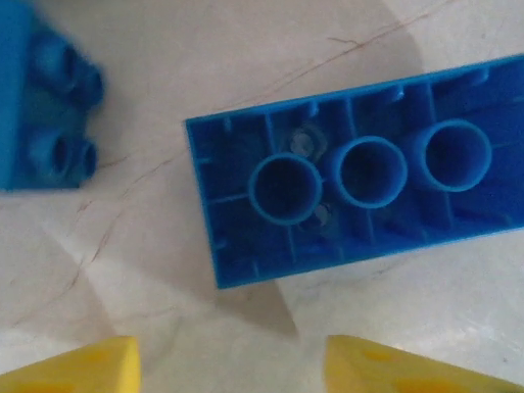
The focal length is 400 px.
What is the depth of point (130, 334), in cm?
9.8
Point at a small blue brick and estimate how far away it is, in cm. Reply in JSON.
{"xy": [314, 183], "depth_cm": 7.3}
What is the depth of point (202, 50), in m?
0.10
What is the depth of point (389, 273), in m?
0.10
